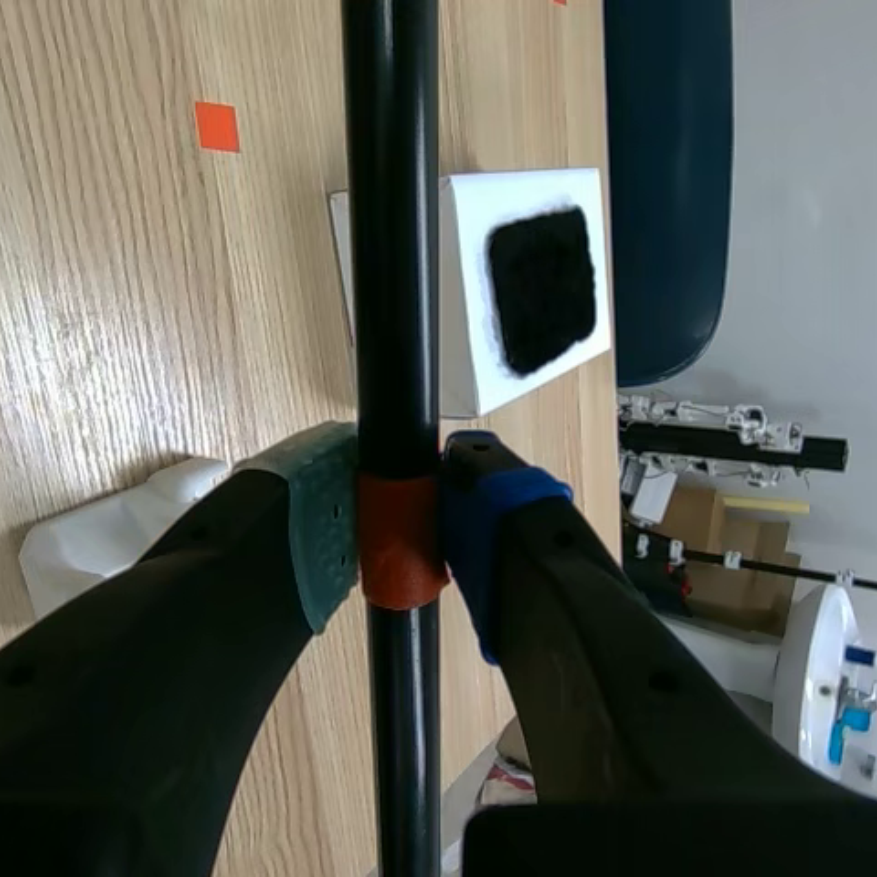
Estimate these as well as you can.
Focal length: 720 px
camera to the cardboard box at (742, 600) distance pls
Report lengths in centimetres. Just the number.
225.2

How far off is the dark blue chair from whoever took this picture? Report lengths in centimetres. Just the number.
58.7

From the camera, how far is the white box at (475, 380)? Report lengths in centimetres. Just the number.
34.3

